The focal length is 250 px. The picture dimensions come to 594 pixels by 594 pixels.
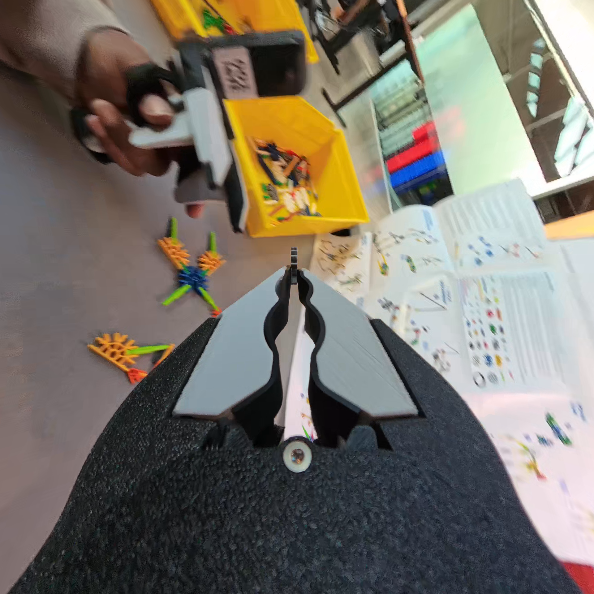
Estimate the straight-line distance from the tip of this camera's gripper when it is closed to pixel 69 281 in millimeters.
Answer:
199

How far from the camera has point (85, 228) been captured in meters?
0.226

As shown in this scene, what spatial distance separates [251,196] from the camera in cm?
35.1

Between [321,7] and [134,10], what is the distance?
4461mm

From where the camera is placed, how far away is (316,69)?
2.886 meters

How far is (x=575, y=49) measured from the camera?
10.272 feet

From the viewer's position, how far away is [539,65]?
133.69 inches

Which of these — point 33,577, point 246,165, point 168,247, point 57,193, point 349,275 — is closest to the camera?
point 33,577

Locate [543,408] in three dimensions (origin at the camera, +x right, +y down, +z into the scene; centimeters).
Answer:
(33.7, 15.3, 34.1)

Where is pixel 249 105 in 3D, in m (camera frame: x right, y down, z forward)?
(-0.072, -0.291, 0.379)

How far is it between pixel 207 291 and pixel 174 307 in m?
0.047

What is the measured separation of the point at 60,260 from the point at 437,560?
285 millimetres

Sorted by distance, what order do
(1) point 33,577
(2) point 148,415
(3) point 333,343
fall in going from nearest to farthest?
(1) point 33,577 → (2) point 148,415 → (3) point 333,343

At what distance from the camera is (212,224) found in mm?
339

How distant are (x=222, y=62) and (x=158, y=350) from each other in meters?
0.270

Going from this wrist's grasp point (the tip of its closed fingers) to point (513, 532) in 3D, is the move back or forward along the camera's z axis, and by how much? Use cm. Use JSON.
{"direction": "back", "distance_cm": 10.8}

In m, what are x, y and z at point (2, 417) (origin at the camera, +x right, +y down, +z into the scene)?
(-0.196, 0.080, 0.166)

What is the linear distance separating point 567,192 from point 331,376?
15.672 ft

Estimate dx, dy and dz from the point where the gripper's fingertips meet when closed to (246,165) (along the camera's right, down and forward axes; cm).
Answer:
(-7.0, -16.7, 19.2)

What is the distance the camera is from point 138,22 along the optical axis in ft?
1.044

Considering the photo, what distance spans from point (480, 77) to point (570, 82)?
3.803 ft

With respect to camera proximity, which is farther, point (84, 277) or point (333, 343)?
point (84, 277)

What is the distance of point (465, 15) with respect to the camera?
4189 millimetres

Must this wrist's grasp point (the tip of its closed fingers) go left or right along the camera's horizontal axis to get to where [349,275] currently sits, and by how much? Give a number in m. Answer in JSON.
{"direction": "right", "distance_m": 0.112}

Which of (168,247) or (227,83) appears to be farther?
(168,247)

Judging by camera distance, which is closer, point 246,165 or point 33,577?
point 33,577

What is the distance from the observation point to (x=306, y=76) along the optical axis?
223 mm
